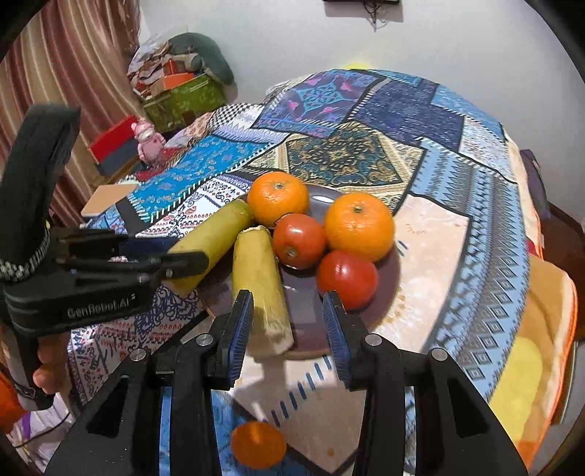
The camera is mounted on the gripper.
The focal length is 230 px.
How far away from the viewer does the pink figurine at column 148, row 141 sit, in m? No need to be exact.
0.77 metres from the camera.
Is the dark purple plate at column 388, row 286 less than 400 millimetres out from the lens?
yes
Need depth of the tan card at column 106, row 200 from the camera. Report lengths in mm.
It's 538 millimetres away.
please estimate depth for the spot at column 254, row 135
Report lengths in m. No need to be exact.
Estimated at 0.43 metres.
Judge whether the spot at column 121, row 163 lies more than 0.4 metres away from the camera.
yes
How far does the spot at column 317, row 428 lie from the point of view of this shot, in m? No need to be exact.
It's roughly 0.12 metres from the lens.
